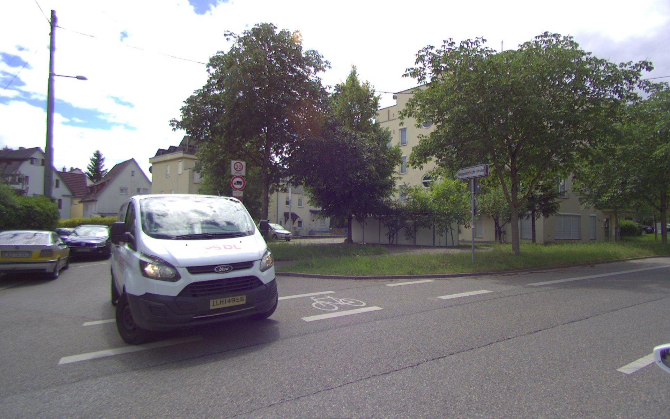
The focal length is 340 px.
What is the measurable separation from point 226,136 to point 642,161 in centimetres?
2060

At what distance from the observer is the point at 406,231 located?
71.8 feet

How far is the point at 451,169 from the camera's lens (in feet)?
47.2

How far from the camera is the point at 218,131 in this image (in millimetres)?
14948

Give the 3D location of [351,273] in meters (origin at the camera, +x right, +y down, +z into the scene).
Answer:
(0.38, 1.62, 9.44)

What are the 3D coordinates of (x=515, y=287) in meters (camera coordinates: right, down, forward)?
(3.98, 1.63, 7.70)

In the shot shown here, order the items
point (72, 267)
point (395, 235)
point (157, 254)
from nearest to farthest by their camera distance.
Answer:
point (157, 254)
point (72, 267)
point (395, 235)

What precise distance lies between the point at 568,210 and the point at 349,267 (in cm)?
2684

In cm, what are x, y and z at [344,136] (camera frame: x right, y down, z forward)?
(30, -310, 1476)

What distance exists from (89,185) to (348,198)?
162ft

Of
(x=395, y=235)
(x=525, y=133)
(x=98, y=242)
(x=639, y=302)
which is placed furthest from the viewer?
(x=395, y=235)

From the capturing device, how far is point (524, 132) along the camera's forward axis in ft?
44.0

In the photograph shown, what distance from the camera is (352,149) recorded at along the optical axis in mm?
16155

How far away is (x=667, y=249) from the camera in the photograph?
16.4m

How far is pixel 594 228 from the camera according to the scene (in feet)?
99.7

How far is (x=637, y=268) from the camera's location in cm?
1058

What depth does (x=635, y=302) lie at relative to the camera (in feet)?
20.1

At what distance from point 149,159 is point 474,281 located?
44.0m

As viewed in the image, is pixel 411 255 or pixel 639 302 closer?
pixel 639 302

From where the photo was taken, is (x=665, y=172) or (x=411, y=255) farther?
(x=665, y=172)

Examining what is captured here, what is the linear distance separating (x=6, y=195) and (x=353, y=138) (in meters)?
13.5

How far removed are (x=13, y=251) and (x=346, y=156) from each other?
11.0 meters

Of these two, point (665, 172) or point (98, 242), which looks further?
point (665, 172)
